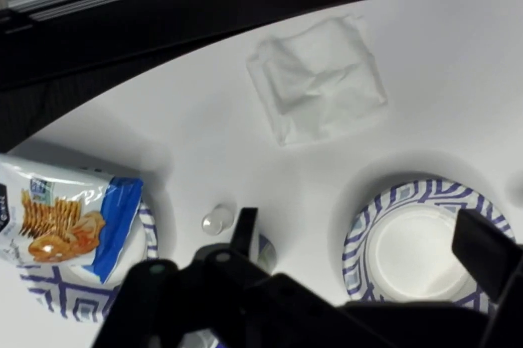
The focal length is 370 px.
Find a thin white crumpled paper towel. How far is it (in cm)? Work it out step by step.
Position in the image: (316, 84)
Edge pixels: (260, 100), (375, 62)
Size in pixels = √((375 − 260)² + (100 − 62)²) = 121 px
True size ≈ 11.6 cm
Depth = focal length × true size / size in pixels = 370 × 11.6 / 121 = 35.5 cm
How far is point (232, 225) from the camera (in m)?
0.377
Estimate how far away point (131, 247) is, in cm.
38.5
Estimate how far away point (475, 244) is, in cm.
14.4
